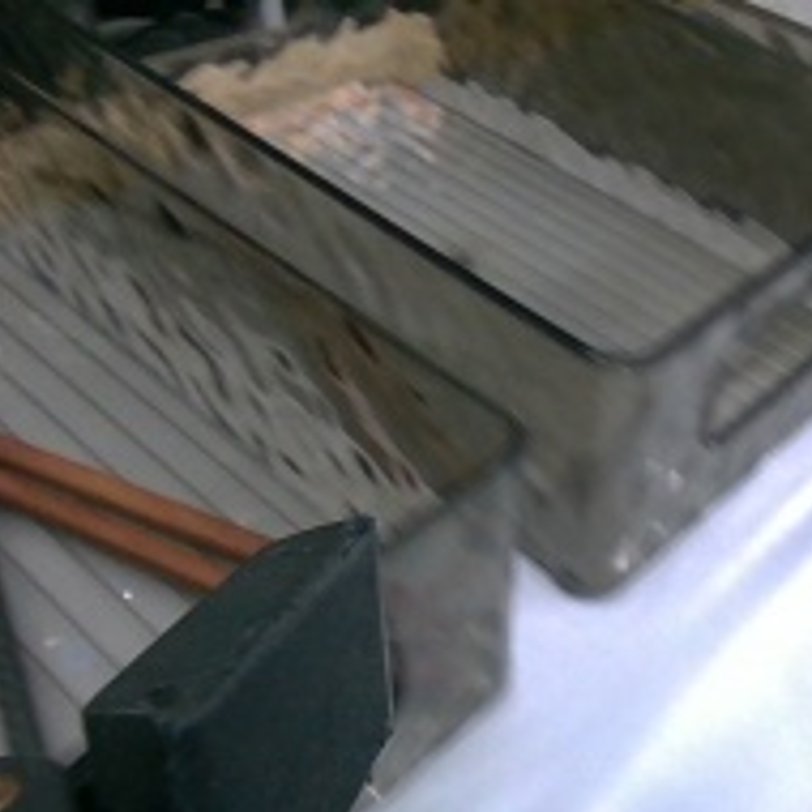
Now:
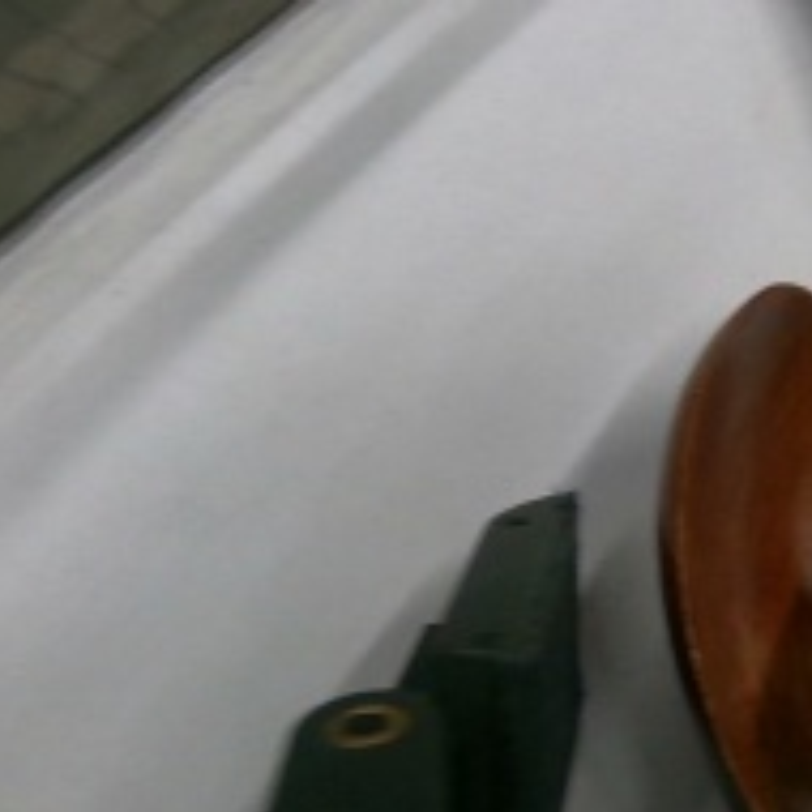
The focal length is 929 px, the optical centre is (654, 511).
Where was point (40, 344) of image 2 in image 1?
[705, 580]
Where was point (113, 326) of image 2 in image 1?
[738, 577]
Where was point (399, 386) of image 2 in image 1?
out of view
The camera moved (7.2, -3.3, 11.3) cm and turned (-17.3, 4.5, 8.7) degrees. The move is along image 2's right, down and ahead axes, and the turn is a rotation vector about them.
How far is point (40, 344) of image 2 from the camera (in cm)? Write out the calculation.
Same point in image 1: (705, 580)
Lens distortion: small
Corrected for the turn = (705, 580) rotated by (17.3, -4.5, -8.7) degrees = (620, 294)
Disparity in x = 620 - 40 = 580 px
Pixels from centre = 620 - 654 = -34 px
Depth = (focal length * move right - pixels from centre * move ahead) / disparity = (929 * 7.2 - (-34) * 11.3) / 580 = (6688.8 - (-384.2)) / 580 = 7073 / 580 = 12.2 cm
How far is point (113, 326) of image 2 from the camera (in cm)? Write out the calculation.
Same point in image 1: (738, 577)
Lens distortion: small
Corrected for the turn = (738, 577) rotated by (17.3, -4.5, -8.7) degrees = (653, 285)
Disparity in x = 653 - 113 = 540 px
Pixels from centre = 653 - 654 = -1 px
Depth = (focal length * move right - pixels from centre * move ahead) / disparity = (929 * 7.2 - (-1) * 11.3) / 540 = (6688.8 - (-11.3)) / 540 = 6700.1 / 540 = 12.4 cm
